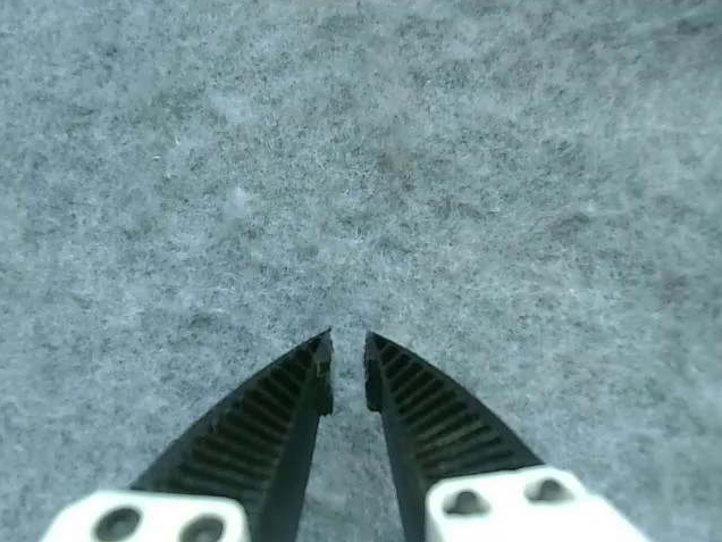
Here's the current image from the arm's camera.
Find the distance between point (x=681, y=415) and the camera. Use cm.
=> Approx. 12.4cm
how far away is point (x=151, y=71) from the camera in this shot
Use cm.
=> Approx. 14.6cm
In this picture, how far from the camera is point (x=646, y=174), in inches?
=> Approx. 5.1in
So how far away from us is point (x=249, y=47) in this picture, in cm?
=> Approx. 14.2cm
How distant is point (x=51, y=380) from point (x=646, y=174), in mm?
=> Approx. 166mm
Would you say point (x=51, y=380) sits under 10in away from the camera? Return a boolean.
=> True
